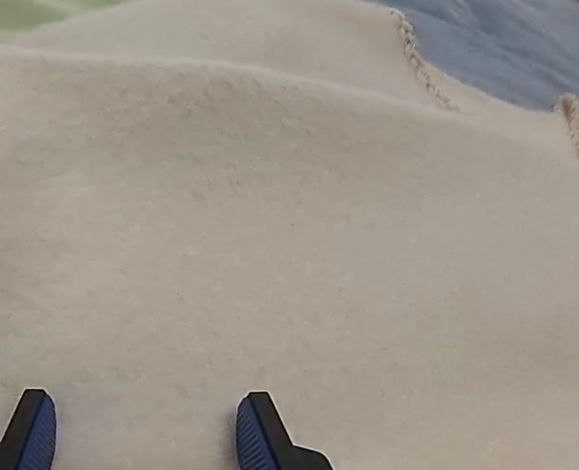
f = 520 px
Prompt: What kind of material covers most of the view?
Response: soft cream-coloured fabric

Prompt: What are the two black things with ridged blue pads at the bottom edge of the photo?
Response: gripper fingers

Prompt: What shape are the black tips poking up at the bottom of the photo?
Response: They are narrow and tapered, with blunt, flat tops.

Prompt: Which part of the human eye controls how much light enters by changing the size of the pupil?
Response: the iris

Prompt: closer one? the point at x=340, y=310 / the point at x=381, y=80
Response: point at x=340, y=310

